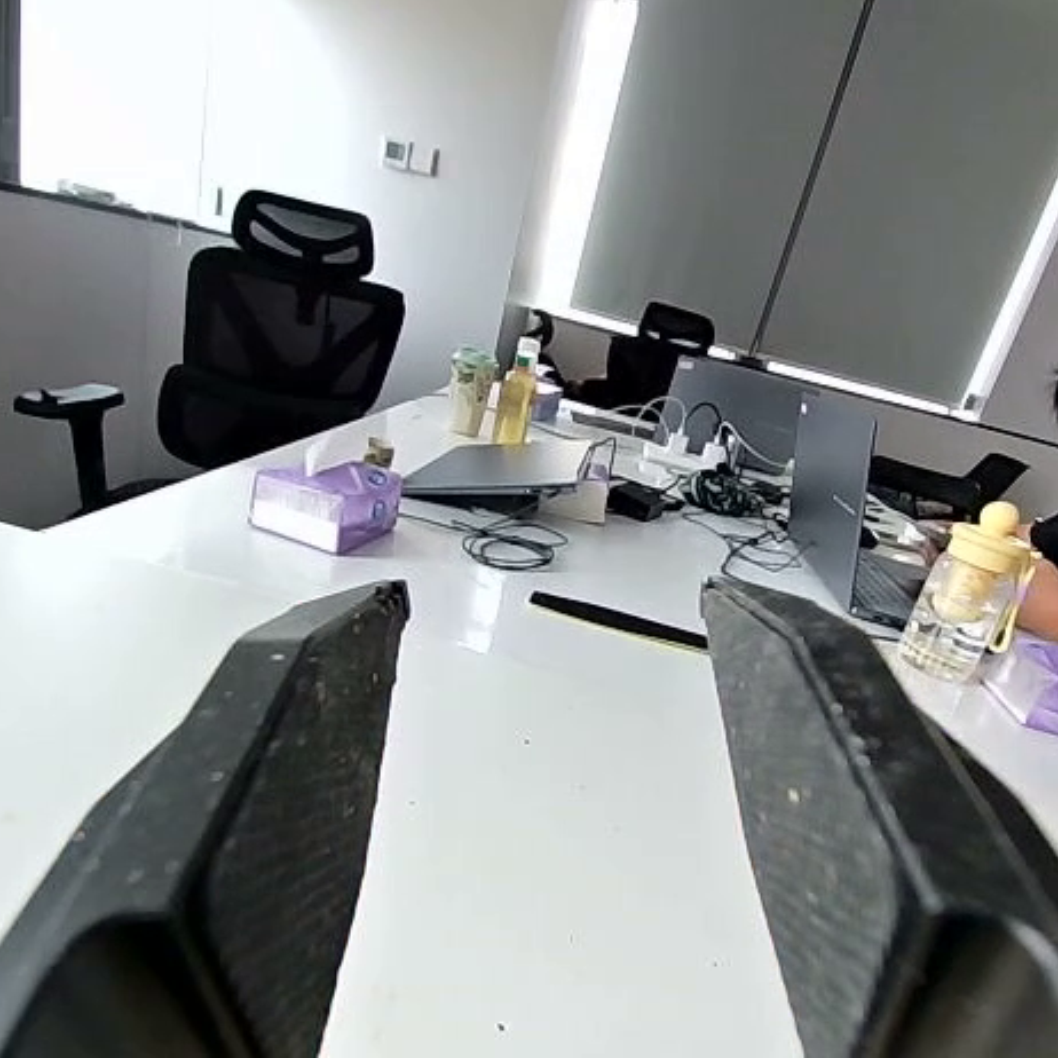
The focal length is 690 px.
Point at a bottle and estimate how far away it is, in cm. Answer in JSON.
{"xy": [962, 617], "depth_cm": 71.0}
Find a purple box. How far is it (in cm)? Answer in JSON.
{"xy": [333, 509], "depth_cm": 62.9}
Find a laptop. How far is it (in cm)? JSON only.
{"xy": [820, 463], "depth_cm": 96.7}
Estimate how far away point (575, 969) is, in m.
0.30
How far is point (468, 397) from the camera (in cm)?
121.6
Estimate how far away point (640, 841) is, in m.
0.39
